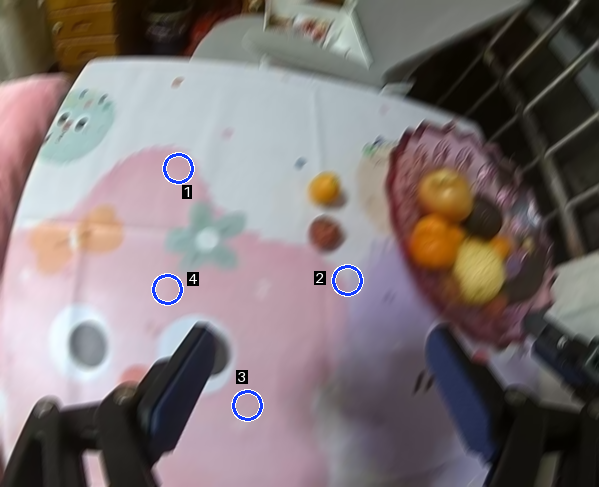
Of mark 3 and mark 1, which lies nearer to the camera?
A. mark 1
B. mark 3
B
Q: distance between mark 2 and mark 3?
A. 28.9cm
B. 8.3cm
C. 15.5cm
C
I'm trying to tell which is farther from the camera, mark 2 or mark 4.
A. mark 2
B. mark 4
A
